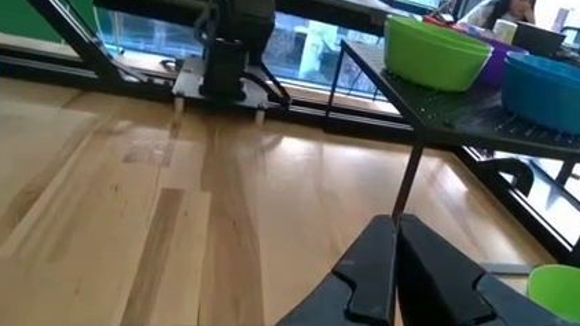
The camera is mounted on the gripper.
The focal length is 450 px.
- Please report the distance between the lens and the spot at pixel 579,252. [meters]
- 0.419 meters, roughly.
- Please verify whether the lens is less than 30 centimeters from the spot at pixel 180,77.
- No.
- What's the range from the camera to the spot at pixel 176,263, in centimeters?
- 35.1 centimeters, roughly.
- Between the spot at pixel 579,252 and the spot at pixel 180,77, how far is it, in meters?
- Straight line: 0.553 meters.
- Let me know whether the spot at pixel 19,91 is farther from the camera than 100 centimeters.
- No.
